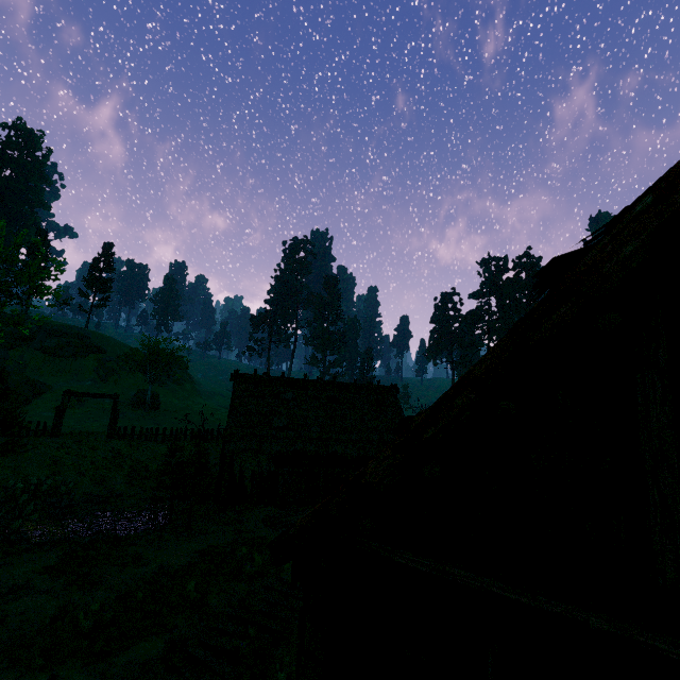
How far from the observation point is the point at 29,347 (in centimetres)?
4975

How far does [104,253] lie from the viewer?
61.8 m

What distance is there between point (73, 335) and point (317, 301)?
150 feet

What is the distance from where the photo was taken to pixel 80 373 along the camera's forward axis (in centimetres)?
5069

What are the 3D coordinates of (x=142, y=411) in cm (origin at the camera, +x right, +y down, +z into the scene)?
(-2571, 935, 4434)

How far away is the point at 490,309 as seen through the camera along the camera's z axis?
233ft

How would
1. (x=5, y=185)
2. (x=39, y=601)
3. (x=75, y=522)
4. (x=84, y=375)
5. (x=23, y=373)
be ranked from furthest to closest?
(x=5, y=185) → (x=84, y=375) → (x=23, y=373) → (x=75, y=522) → (x=39, y=601)

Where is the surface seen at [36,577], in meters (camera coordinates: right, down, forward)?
(-8.48, 6.64, 9.51)

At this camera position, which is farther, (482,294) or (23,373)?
(482,294)

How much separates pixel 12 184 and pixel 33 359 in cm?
4322

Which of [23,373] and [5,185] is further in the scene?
[5,185]

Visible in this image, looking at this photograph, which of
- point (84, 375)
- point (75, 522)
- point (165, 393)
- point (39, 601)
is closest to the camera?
point (39, 601)

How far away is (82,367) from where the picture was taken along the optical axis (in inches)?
2030

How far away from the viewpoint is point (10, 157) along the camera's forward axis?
66.8m

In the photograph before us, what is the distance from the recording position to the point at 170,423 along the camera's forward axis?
135ft

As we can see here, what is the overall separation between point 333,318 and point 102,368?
4403 cm

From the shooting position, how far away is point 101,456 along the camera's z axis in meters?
25.0

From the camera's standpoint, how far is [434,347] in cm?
7238

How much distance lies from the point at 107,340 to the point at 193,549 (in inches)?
2252

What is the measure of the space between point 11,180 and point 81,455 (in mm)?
74486

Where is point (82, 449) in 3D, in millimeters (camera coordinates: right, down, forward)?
(-18791, 8020, 24797)

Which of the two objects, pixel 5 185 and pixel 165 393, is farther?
pixel 5 185

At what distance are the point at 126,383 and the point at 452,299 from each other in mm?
63942
